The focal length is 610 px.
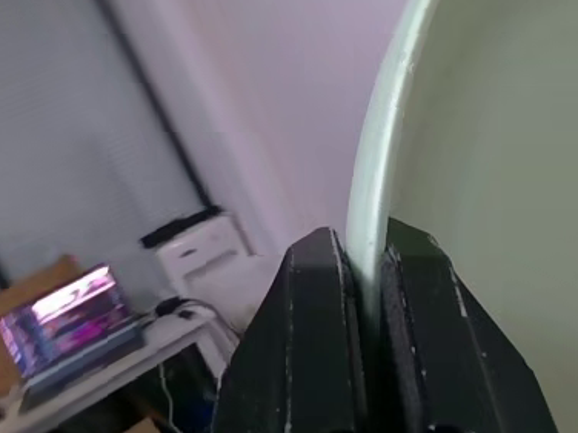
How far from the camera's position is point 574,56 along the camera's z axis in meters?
0.14

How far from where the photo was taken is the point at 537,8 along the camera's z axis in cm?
12.8

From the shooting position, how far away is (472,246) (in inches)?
4.61

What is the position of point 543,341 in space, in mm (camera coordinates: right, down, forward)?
(53, 26, 126)

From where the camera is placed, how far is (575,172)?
13.5 centimetres

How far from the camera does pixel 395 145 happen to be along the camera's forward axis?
81mm

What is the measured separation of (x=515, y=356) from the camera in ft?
0.22

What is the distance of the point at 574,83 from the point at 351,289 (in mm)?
92

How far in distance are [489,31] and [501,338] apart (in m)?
0.07

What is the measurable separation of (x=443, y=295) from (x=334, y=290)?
0.042 feet

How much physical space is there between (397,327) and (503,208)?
6.0 cm

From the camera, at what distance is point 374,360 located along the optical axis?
7.8 centimetres

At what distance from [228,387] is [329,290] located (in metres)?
0.02

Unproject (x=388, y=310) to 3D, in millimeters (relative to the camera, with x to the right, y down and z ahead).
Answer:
(12, 12, 76)

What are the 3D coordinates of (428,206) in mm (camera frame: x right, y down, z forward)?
(26, -2, 111)

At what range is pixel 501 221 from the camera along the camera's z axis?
4.77 inches

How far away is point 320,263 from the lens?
7.7 centimetres

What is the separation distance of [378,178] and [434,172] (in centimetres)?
3.4
